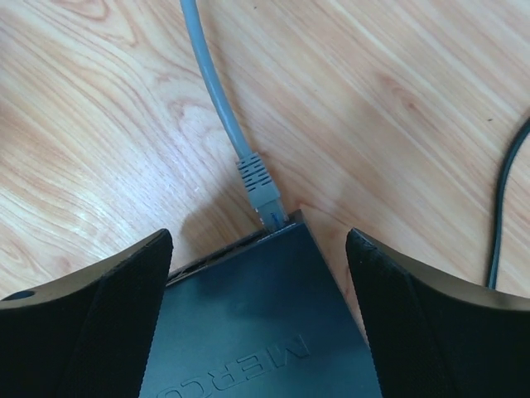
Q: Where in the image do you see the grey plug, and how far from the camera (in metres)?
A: (261,193), 0.137 m
